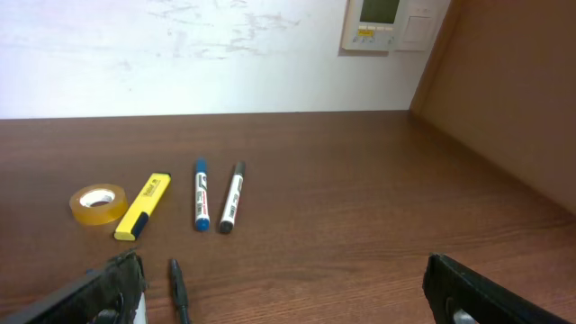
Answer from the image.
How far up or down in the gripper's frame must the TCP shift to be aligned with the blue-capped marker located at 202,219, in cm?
down 12.6 cm

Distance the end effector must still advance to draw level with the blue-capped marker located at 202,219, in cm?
20.1 cm

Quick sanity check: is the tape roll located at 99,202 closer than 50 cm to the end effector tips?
yes

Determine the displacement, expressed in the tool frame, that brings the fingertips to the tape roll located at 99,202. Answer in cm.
left 22.5 cm, down 12.0 cm and forward 22.3 cm

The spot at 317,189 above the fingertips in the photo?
yes

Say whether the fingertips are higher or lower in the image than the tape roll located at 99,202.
lower

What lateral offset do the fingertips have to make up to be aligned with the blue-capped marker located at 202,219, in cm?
left 9.5 cm

